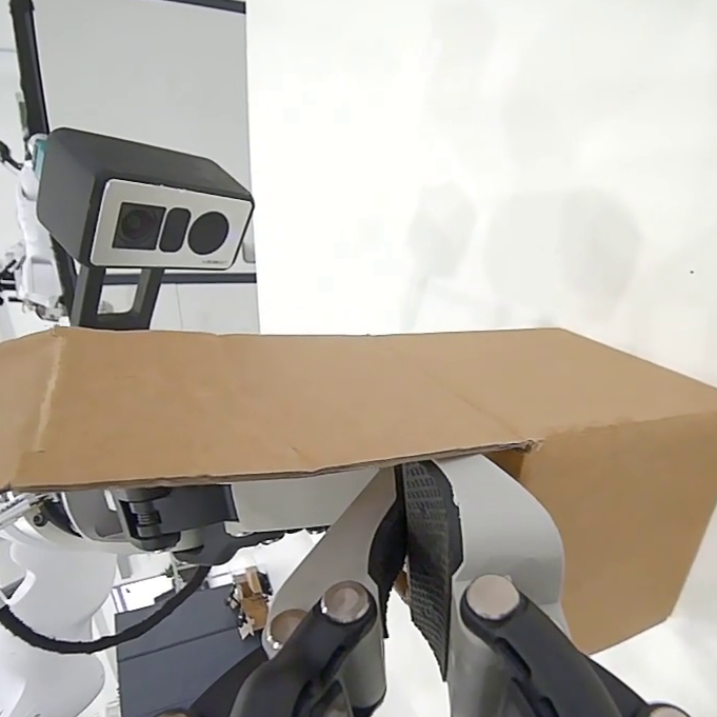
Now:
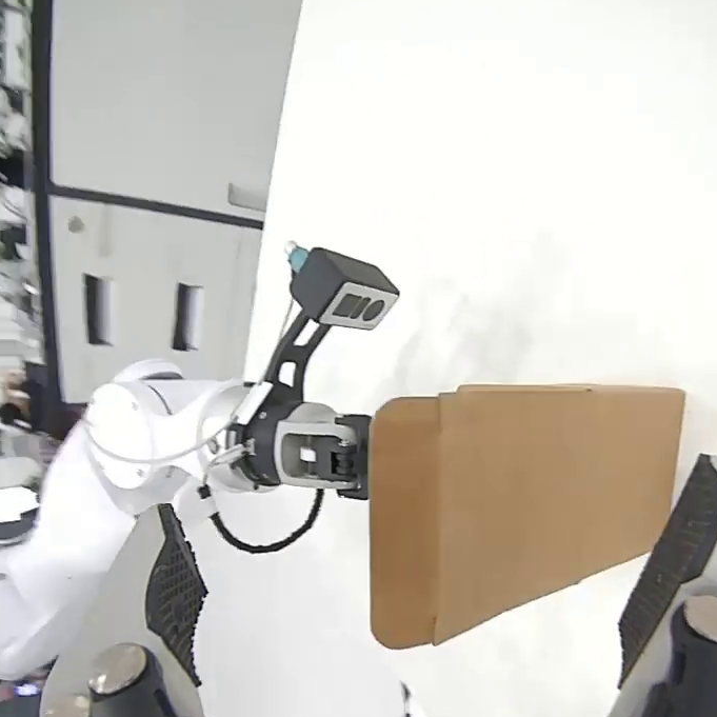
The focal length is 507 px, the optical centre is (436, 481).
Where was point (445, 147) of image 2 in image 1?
[364, 86]
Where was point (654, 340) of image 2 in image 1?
[619, 184]
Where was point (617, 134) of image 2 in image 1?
out of view
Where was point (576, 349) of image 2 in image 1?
[528, 249]
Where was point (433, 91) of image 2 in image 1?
[344, 32]
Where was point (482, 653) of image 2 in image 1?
hidden
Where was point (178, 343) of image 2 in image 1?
hidden
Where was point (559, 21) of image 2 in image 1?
out of view
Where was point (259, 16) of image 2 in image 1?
[245, 73]
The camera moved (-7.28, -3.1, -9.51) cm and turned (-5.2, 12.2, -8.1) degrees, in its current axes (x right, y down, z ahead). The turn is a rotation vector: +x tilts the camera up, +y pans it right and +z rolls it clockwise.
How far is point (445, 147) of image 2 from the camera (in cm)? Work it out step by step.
In image 1: (364, 86)
Lens distortion: too large to triangulate
Estimated depth: about 35.5 cm
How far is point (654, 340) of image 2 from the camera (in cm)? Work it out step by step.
In image 1: (619, 184)
Lens distortion: too large to triangulate
Estimated depth: about 25.4 cm
